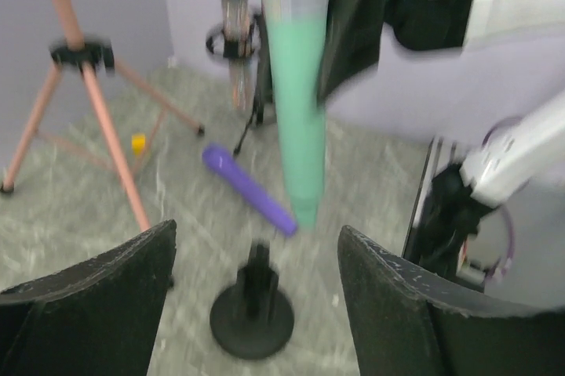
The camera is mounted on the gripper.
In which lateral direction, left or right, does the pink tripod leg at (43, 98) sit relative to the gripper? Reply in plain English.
The lateral correction needed for the pink tripod leg at (43, 98) is to the left.
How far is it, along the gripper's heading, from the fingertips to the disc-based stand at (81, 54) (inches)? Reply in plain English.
The fingertips would draw level with the disc-based stand at (81, 54) after a forward move of 11.4 inches.
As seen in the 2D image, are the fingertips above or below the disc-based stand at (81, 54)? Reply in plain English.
In the 2D image, the fingertips are below the disc-based stand at (81, 54).
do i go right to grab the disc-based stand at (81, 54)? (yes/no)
No
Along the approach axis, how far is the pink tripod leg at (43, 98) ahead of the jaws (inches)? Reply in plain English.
Along where the gripper points, the separation between its tips and the pink tripod leg at (43, 98) is 11.5 inches.
